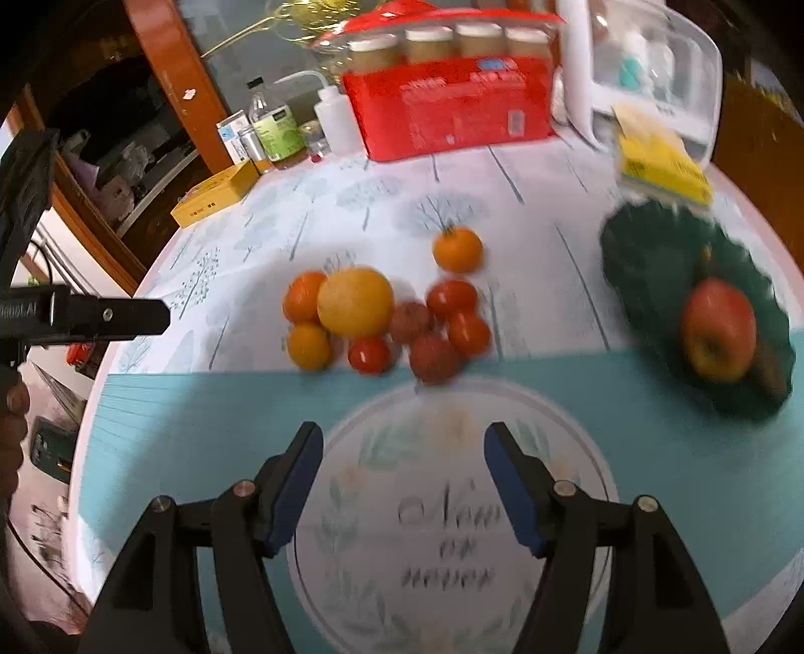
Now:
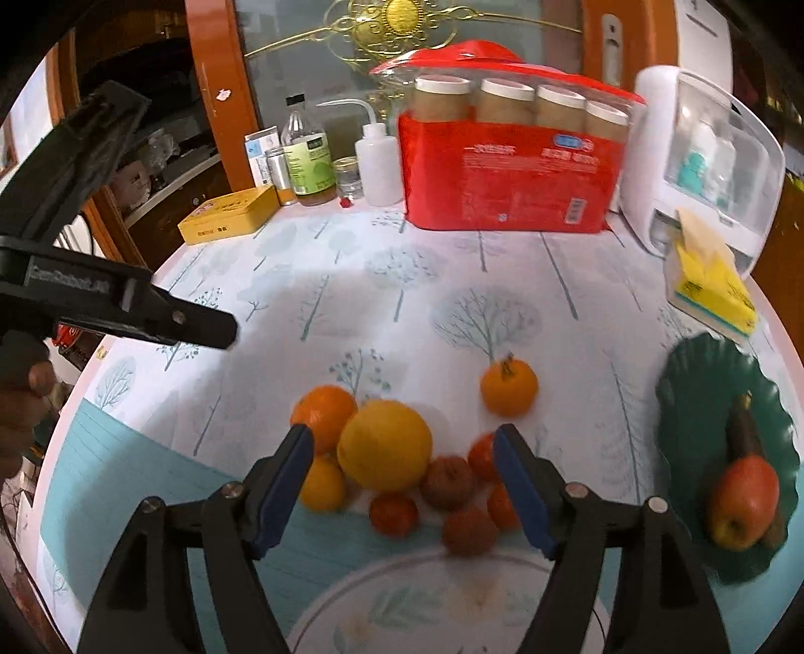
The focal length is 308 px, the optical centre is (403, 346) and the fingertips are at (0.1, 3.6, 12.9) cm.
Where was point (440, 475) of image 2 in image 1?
[402, 315]
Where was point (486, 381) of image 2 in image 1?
[436, 248]
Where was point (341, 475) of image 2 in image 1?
[325, 335]
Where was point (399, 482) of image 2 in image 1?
[369, 327]
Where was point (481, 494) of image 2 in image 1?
[441, 329]
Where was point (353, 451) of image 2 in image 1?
[329, 308]
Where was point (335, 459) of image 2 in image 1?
[318, 320]
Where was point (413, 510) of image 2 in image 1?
[385, 351]
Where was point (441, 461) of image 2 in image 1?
[403, 305]
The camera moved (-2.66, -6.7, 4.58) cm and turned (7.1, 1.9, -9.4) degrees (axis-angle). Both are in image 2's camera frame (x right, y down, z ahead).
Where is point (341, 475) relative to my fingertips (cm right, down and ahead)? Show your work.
Match in image 1: (325, 335)
Lens distortion: too large to triangulate
Estimated depth ~ 16.7 cm
Right of the camera ~ -3.6 cm
Down from the camera ~ 7.5 cm
Offset = (right, down, depth) - fingertips = (-3.6, 7.5, 16.7) - (0.1, 3.6, 12.9) = (-3.7, 3.9, 3.8) cm
Between the fingers? no
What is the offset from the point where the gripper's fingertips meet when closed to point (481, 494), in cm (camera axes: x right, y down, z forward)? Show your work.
Match in image 1: (441, 329)
Lens distortion: too large to triangulate
Estimated depth ~ 16.3 cm
Right of the camera ~ 4.6 cm
Down from the camera ~ 8.8 cm
Offset = (right, down, depth) - fingertips = (4.6, 8.8, 16.3) - (0.1, 3.6, 12.9) = (4.5, 5.2, 3.4) cm
Between the fingers? no
